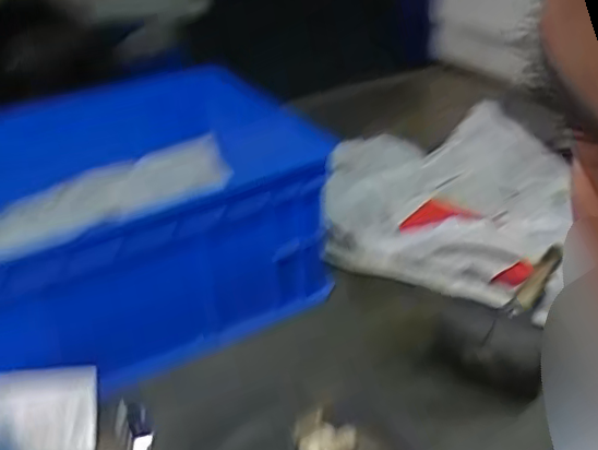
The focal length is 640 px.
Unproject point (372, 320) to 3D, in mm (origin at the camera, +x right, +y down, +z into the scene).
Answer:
(90, 116, 779)

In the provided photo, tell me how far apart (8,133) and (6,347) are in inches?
13.53

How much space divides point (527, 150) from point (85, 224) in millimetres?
708

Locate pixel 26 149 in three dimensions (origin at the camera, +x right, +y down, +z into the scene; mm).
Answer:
(-364, -101, 856)

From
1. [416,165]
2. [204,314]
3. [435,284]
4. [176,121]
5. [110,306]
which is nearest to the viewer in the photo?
[110,306]

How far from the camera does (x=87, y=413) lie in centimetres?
63.1

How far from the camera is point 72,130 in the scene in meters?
0.88

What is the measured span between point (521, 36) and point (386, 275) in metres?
0.95

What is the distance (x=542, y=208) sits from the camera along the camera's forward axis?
37.19 inches

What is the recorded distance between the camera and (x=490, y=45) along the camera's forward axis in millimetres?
1528

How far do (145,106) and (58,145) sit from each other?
13.8 cm

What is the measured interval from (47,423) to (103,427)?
0.05m

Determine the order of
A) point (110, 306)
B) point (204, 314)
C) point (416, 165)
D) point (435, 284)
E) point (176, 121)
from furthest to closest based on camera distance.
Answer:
point (416, 165) → point (176, 121) → point (435, 284) → point (204, 314) → point (110, 306)

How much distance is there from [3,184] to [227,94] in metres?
0.36

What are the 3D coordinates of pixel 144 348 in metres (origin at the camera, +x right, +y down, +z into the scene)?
(-0.168, 0.134, 0.695)

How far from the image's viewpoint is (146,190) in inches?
40.04

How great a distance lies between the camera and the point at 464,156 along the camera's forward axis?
107.7cm

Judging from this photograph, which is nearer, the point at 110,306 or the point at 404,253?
the point at 110,306

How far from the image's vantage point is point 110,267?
604 millimetres

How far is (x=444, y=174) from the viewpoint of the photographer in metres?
1.06

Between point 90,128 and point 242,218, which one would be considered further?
point 90,128

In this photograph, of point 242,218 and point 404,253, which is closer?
point 242,218

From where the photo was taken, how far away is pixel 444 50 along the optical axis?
1.51m
